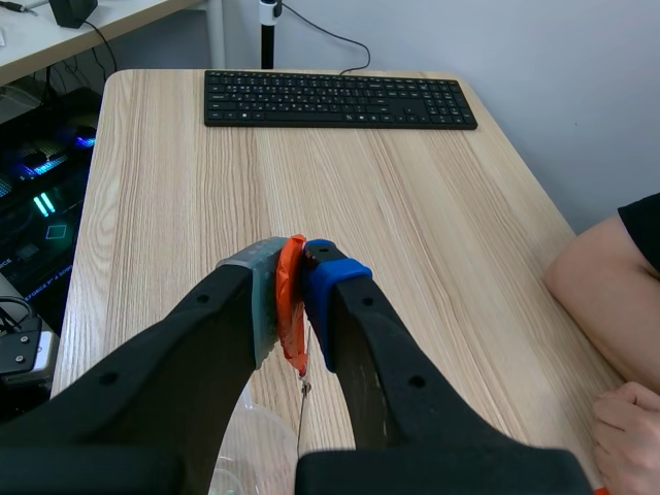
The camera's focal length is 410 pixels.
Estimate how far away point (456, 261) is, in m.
0.470
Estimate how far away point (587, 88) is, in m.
0.625
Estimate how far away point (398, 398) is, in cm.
6.3
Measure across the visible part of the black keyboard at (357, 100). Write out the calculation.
Real size ≈ 40.6 cm
Endpoints: (204, 98), (466, 102)
Size in the image = sqrt((466 - 204)^2 + (102 - 98)^2) = 262 px
